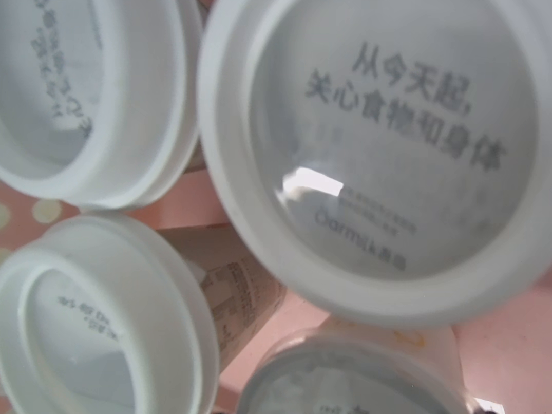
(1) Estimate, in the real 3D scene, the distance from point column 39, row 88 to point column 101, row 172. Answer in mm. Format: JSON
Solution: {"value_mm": 30}
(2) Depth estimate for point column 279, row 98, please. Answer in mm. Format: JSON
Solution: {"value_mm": 61}
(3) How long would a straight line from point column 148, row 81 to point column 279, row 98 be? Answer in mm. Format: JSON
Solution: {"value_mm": 32}
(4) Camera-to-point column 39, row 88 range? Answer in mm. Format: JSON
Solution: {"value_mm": 99}
